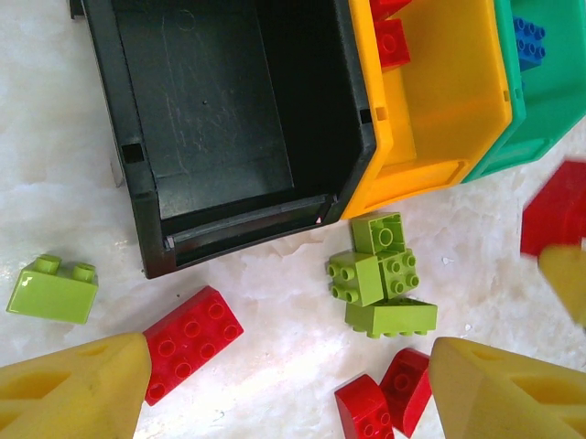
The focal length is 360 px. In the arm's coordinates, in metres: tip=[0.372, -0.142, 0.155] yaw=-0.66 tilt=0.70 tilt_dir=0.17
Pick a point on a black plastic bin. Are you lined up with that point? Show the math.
Black plastic bin: at (220, 119)
Spot straight below the gripper: (174, 286)
Gap right in the image ≈ 0.024 m
Gap up in the image ≈ 0.104 m
Image right, in the arm's axes = (cos(yaw), sin(yaw)) = (cos(-0.66), sin(-0.66)) = (0.790, -0.613)
Image up, in the arm's axes = (-sin(yaw), cos(yaw)) = (0.613, 0.790)
Move = gap right × image right + gap up × image up = 0.024 × (0.790, -0.613) + 0.104 × (0.613, 0.790) = (0.083, 0.067) m
New position = tip + move = (0.372, -0.142) + (0.083, 0.067) = (0.455, -0.075) m
Distance to move = √(0.083² + 0.067²) = 0.107 m
Lined up (within 0.02 m)? 0.107 ≥ 0.02, so no
